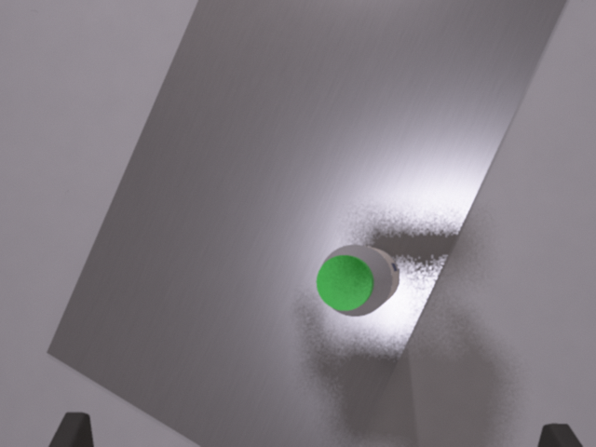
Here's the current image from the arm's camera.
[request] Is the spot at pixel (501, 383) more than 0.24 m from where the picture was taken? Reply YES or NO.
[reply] YES
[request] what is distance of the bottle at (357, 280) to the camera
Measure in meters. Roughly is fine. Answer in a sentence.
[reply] The bottle at (357, 280) appears at a camera distance of 0.32 m.
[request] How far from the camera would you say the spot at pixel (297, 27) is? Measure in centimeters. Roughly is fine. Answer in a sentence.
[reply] The spot at pixel (297, 27) sits 48 cm from the camera.
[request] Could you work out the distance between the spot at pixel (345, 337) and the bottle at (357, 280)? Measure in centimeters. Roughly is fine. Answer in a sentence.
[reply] In the real scene, the spot at pixel (345, 337) and the bottle at (357, 280) are separated by 15 cm, point to point.
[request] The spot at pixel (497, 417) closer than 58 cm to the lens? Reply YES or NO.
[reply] YES
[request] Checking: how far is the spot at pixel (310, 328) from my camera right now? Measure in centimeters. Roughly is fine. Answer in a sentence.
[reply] The distance between the lens and the spot at pixel (310, 328) is 46 cm.
